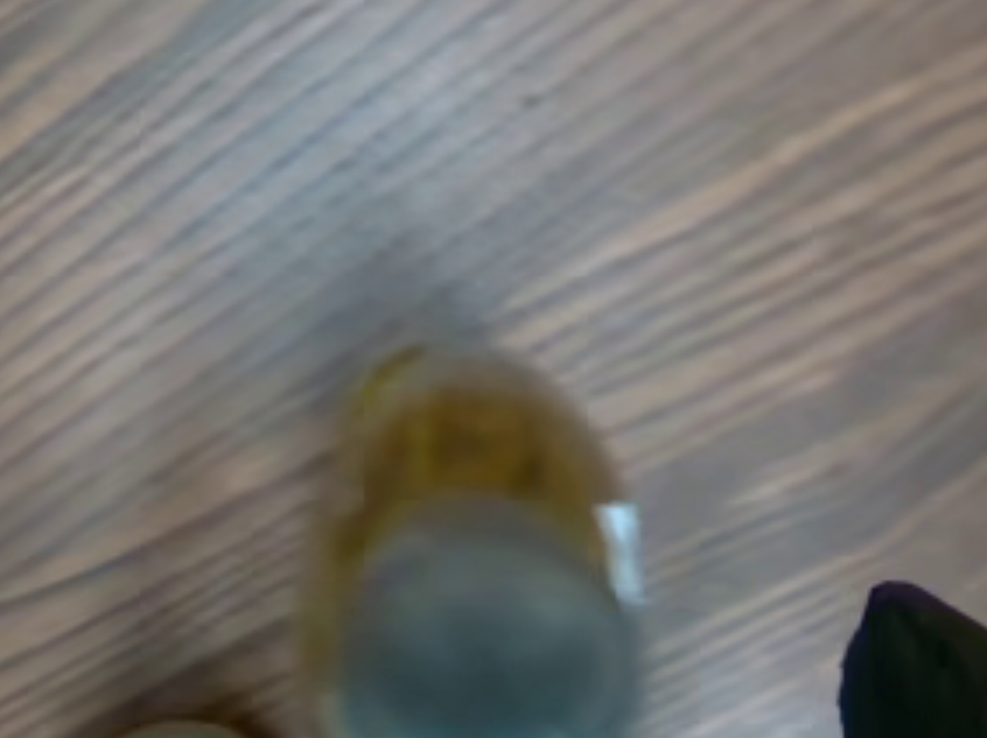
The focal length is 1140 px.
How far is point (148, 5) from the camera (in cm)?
28.3
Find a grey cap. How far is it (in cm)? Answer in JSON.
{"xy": [484, 690], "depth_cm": 10.7}
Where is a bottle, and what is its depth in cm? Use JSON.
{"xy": [470, 624], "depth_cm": 10.8}
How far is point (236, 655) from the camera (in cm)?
26.9
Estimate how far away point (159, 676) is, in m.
0.27
